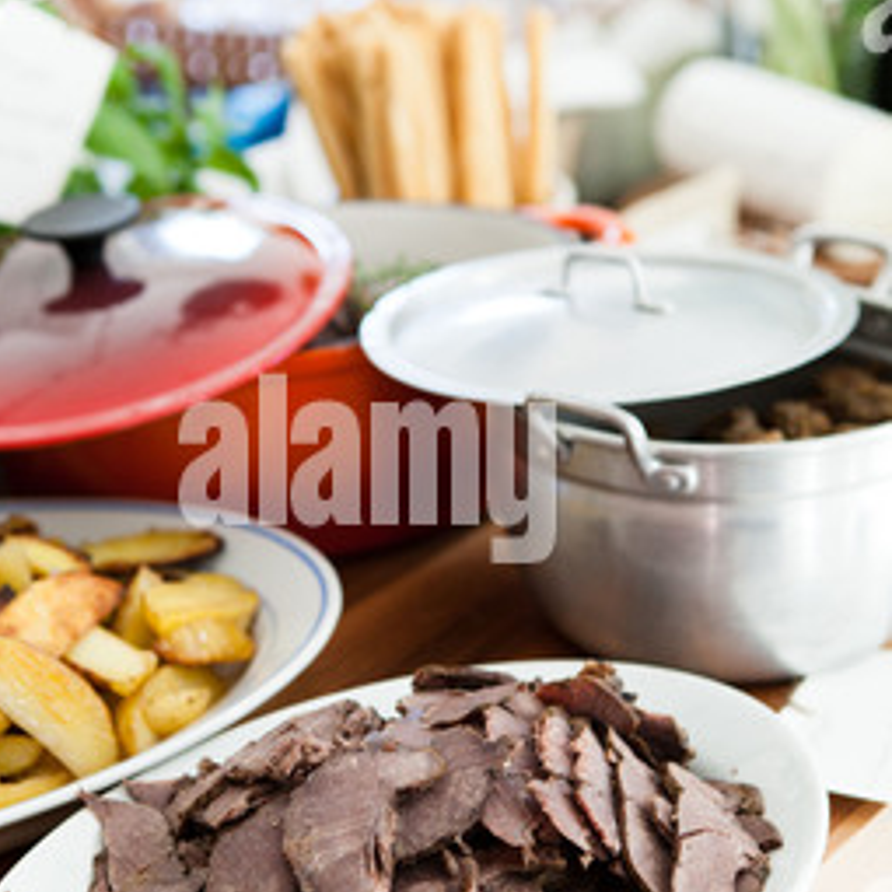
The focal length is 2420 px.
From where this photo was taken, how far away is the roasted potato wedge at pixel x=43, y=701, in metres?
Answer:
1.066 m
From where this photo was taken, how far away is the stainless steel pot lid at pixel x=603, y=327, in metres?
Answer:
1.131 m
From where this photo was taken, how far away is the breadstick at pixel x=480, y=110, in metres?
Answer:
1.560 m
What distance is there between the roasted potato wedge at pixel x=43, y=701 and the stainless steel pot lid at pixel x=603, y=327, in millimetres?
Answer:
311 mm
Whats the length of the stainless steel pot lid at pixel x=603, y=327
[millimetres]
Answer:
232 mm
